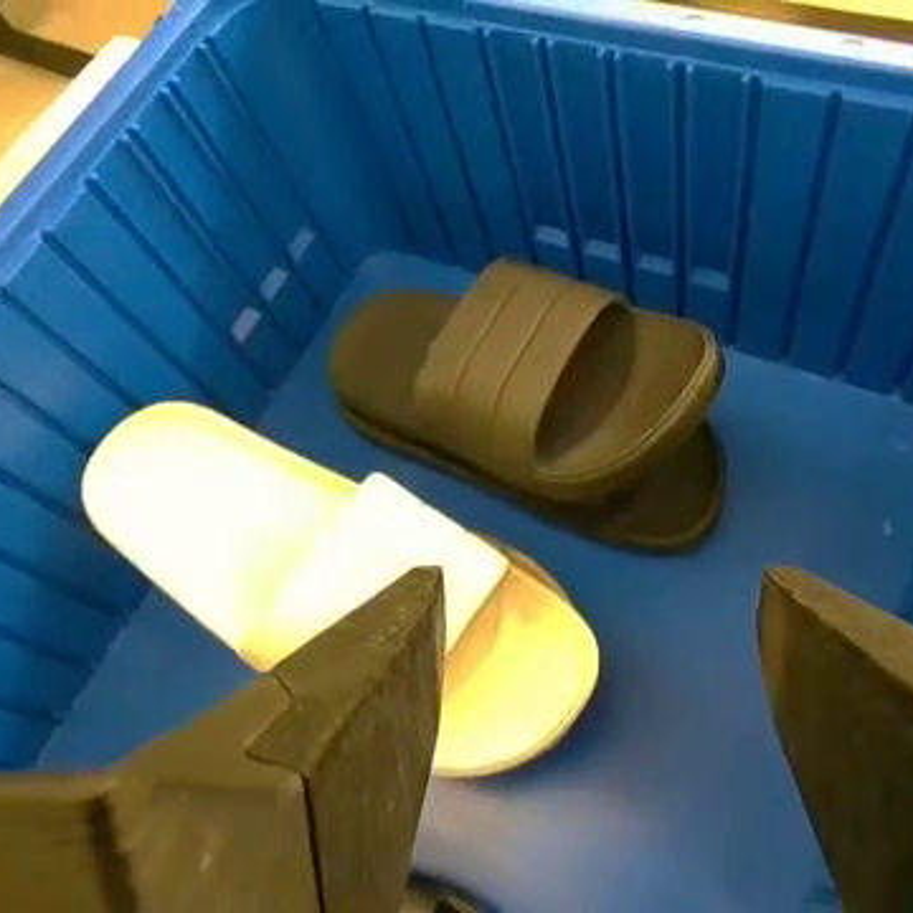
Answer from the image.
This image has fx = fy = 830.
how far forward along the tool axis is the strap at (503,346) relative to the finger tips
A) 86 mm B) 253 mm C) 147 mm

B

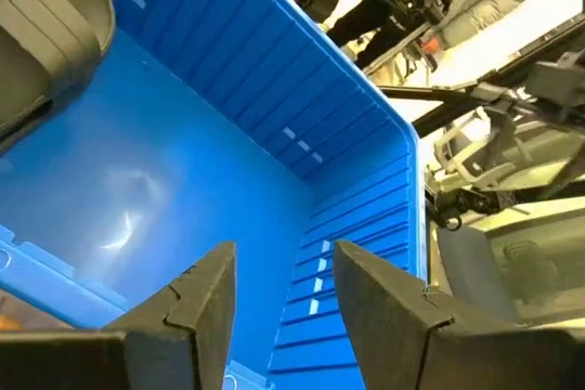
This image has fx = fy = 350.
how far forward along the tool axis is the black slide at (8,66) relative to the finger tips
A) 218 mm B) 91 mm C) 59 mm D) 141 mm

A

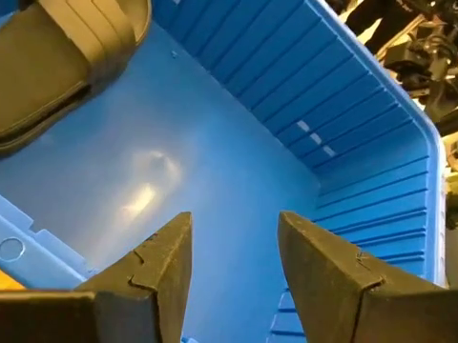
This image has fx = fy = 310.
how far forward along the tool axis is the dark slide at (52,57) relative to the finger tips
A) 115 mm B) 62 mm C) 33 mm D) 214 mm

D

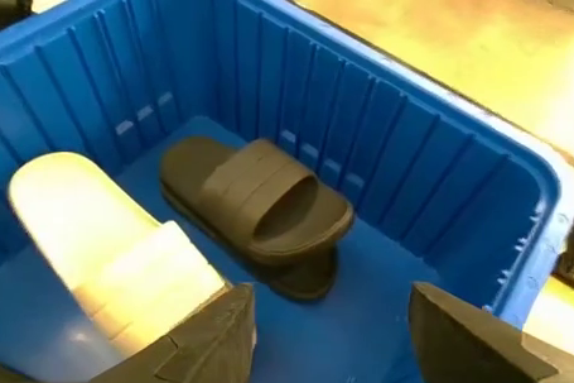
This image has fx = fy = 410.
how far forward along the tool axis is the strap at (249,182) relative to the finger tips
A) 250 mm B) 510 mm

A

